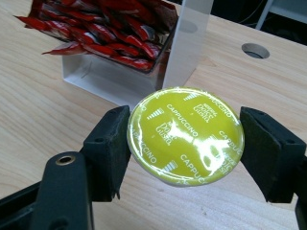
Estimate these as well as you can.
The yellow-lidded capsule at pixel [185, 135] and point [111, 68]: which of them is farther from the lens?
point [111, 68]
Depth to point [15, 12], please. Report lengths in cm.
38.7cm
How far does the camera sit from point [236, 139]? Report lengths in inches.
3.3in
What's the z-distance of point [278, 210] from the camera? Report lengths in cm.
17.9cm
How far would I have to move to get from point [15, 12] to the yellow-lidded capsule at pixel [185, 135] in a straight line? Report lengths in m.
0.443m
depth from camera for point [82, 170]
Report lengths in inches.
2.5in
